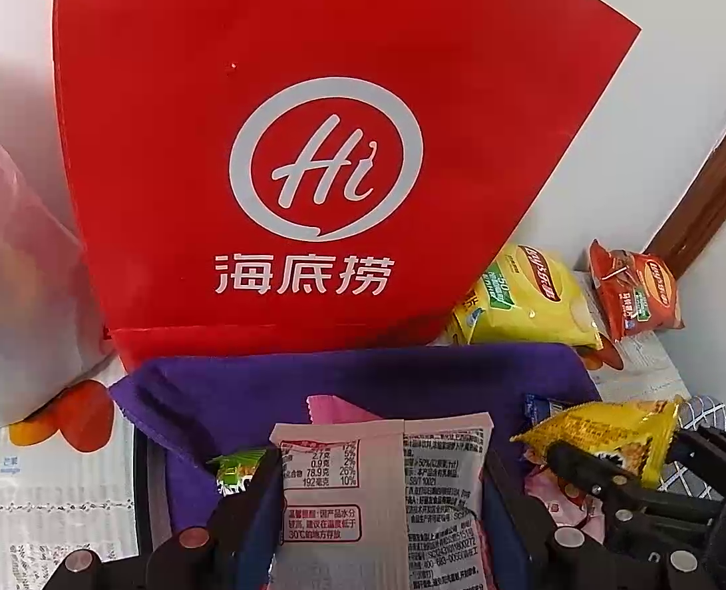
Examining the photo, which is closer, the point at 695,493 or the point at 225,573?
the point at 225,573

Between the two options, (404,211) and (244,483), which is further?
(404,211)

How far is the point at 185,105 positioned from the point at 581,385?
1.094 ft

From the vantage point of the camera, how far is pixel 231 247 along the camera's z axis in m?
0.189

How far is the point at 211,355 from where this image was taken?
0.767ft

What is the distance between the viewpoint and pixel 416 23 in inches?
4.97

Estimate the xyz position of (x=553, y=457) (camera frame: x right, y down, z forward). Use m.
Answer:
(0.099, 0.082, 0.183)

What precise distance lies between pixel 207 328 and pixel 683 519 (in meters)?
0.261

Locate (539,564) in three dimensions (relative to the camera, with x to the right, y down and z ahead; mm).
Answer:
(33, 49, 58)

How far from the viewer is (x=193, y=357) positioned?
0.725 feet

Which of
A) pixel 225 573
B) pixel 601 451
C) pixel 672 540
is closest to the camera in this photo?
pixel 225 573

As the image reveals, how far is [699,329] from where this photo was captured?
483mm

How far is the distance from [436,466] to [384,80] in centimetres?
13.6

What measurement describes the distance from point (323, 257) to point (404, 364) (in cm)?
10.0

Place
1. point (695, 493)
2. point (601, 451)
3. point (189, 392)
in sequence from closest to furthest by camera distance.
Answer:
point (601, 451) → point (189, 392) → point (695, 493)

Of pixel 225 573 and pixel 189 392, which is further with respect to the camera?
pixel 189 392

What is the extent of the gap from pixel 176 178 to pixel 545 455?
22.3cm

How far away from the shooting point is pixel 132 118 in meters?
0.125

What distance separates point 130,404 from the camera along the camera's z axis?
186mm

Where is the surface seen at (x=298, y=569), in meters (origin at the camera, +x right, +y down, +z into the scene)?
(-0.017, 0.068, 0.085)

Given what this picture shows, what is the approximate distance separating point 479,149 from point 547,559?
16.7 centimetres

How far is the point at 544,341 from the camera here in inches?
13.18

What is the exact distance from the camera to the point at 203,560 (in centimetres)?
6.1
